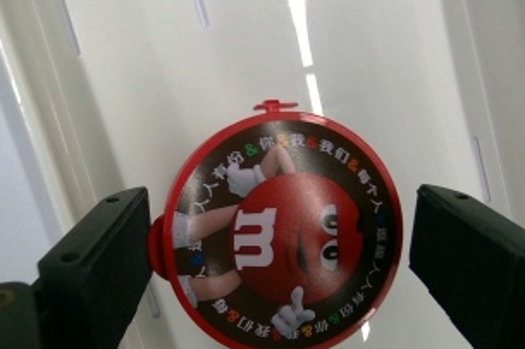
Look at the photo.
### Check whether the width of the round red candy tin is under 77 mm.
yep

### From this vantage point, how far off is the round red candy tin? Give it in millimeters.
79

